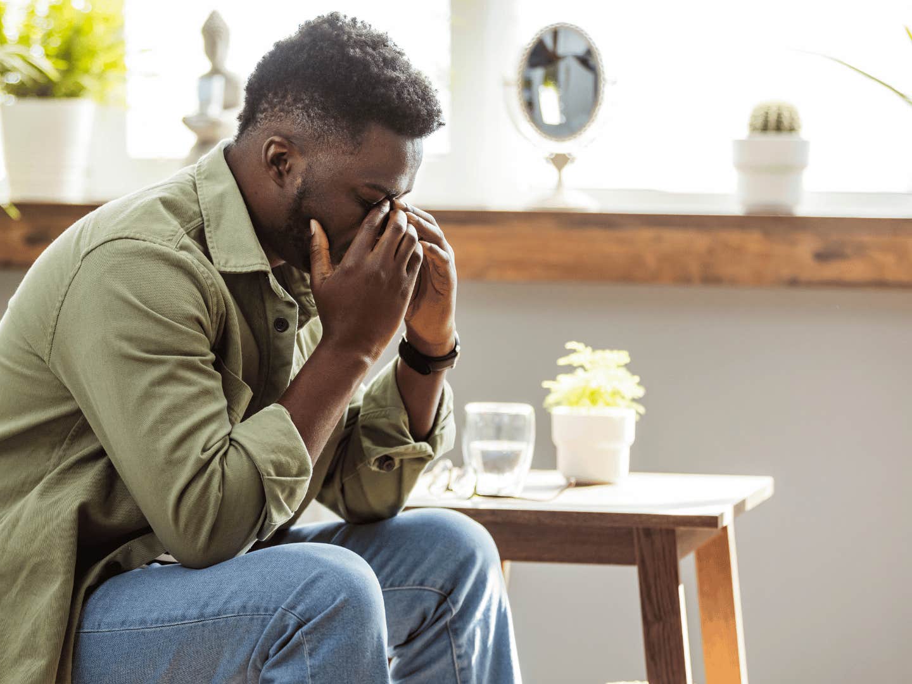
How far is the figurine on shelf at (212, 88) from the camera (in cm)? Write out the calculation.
Endpoints: (219, 12), (188, 165)
Real size: about 23.9 cm
Apparent size = sqrt((219 - 188)^2 + (165 - 12)^2) = 156 px
Focal length: about 3090 px
Depth = focal length * real size / apparent size = 3090 * 23.9 / 156 = 473.4 cm
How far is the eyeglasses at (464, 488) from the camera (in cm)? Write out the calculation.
Endpoints: (418, 479), (574, 483)
Real size: about 21.4 cm
Apparent size = sqrt((574 - 418)^2 + (483 - 479)^2) = 156 px
Depth = focal length * real size / apparent size = 3090 * 21.4 / 156 = 423.9 cm
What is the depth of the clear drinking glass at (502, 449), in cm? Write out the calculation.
Endpoints: (498, 402), (498, 497)
Real size: about 12.9 cm
Apparent size = 497 - 402 = 95 px
Depth = focal length * real size / apparent size = 3090 * 12.9 / 95 = 419.6 cm
